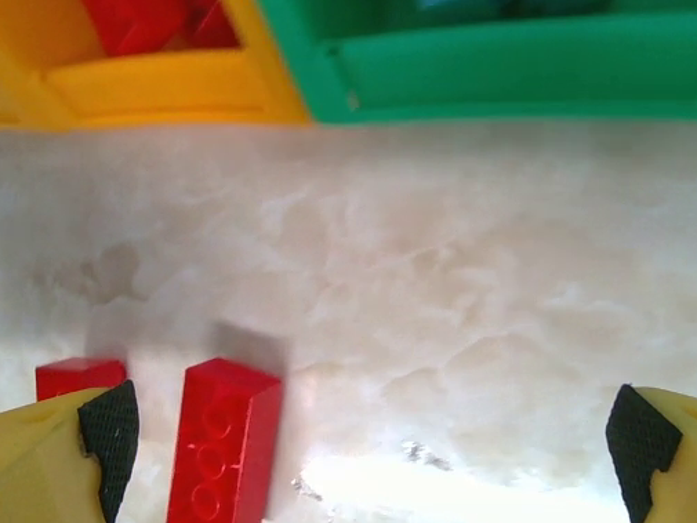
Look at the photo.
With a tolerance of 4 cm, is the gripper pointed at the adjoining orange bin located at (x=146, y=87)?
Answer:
No
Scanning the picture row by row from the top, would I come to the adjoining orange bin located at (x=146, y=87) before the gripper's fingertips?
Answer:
Yes.
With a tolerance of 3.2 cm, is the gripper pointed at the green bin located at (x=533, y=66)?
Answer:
No
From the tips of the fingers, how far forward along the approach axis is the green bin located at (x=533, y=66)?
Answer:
Looks like 6.6 cm.
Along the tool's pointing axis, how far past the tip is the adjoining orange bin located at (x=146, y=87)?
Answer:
12.0 cm forward.
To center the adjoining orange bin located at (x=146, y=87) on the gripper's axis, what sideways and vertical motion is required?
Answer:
It's 7.7 cm left and 2.9 cm up.
